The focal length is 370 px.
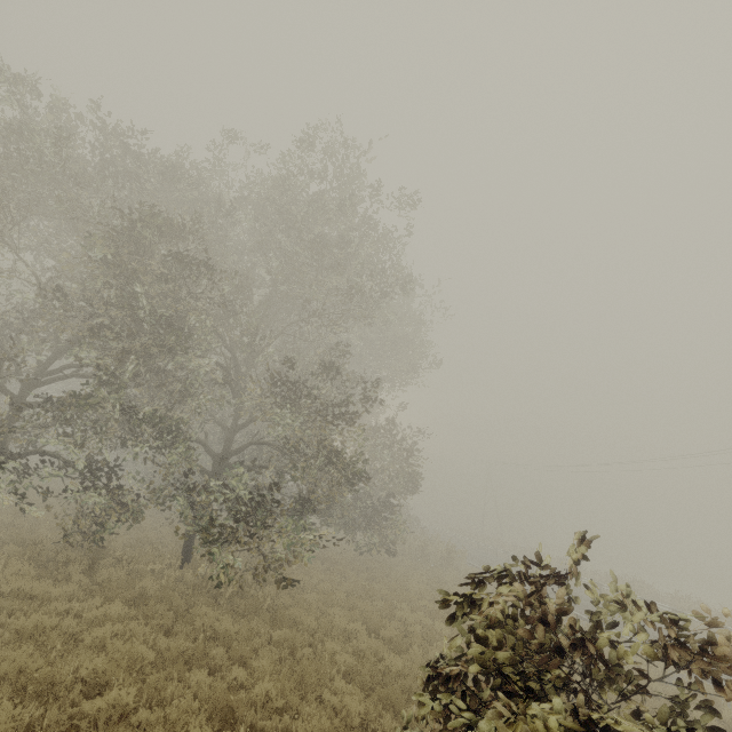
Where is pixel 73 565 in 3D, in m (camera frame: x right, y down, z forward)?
(-8.30, 5.67, 10.39)

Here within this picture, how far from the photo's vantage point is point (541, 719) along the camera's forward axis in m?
3.03

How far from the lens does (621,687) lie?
4.09 m

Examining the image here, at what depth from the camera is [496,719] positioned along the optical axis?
2.87 metres

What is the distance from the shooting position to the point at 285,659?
324 inches

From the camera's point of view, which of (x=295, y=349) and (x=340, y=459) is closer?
(x=340, y=459)

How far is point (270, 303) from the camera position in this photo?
1617 cm

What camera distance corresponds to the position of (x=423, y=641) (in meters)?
10.3

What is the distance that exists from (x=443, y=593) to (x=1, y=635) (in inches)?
339

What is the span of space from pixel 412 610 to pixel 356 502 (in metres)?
6.55

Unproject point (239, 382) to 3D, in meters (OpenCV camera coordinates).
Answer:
(-4.95, 0.65, 14.34)

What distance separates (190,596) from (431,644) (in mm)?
7147

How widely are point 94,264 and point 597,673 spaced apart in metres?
13.5

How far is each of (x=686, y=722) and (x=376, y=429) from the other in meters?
16.6

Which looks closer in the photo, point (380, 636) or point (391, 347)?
point (380, 636)

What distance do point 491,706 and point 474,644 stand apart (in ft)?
2.09

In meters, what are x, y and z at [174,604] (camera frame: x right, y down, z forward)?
(-4.93, 6.14, 9.42)

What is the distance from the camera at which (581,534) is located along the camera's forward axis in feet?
13.5

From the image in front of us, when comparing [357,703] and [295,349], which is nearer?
[357,703]

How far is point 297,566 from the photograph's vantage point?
15719mm

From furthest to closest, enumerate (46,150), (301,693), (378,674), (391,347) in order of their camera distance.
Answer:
(391,347) > (46,150) > (378,674) > (301,693)

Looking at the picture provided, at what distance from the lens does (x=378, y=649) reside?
8.98 meters

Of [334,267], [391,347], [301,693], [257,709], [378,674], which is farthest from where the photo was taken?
[391,347]
